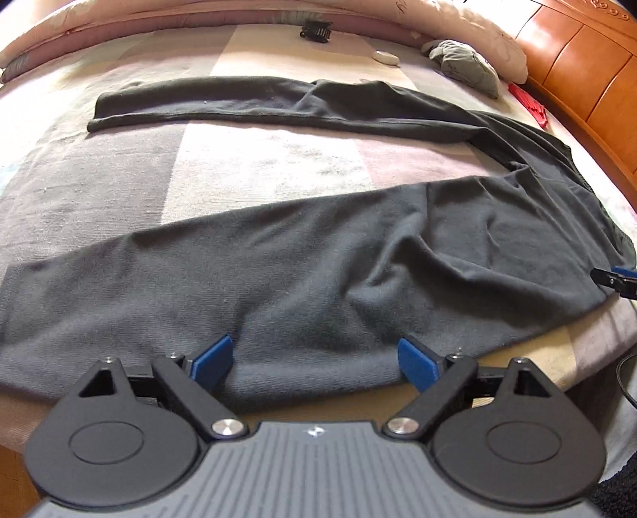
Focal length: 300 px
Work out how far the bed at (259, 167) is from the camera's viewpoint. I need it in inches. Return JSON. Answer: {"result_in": 9.5}
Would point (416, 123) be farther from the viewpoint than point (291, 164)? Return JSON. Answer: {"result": true}
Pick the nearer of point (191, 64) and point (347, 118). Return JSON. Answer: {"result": "point (347, 118)"}
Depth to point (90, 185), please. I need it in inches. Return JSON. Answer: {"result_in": 8.0}
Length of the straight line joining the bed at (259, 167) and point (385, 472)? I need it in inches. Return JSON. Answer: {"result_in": 9.3}
